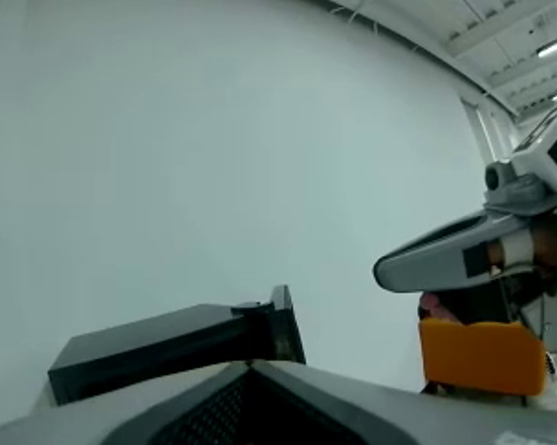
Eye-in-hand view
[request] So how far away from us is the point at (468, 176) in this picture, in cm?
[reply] ~244.2 centimetres
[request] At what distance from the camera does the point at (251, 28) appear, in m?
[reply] ~1.241 metres
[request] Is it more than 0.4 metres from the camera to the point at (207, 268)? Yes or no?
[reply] yes
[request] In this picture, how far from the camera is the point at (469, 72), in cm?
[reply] ~315.2 centimetres
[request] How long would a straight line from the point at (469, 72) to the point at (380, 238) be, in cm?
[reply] ~340.0 centimetres
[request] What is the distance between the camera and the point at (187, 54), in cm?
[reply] ~99.2 centimetres
